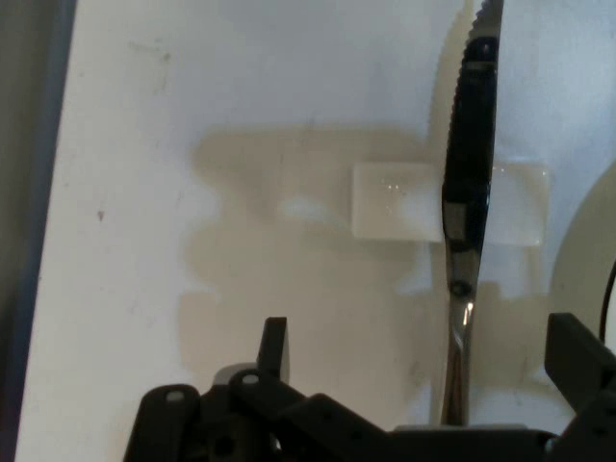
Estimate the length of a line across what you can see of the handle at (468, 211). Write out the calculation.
Physical size: about 1.6 cm
Edges: (442, 209), (487, 213)
Size in pixels = sqrt((487 - 442)^2 + (213 - 209)^2) = 45 px
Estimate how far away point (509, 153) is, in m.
0.23
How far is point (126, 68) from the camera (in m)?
0.25
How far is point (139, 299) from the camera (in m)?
0.27
